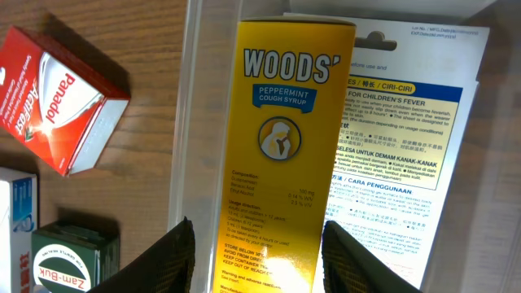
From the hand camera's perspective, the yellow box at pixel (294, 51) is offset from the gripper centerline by 6 centimeters up.
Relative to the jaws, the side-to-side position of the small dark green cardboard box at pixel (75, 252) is 14 centimeters left.
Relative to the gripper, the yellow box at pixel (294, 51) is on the right.
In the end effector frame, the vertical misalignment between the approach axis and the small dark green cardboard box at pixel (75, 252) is 9 centimeters down.
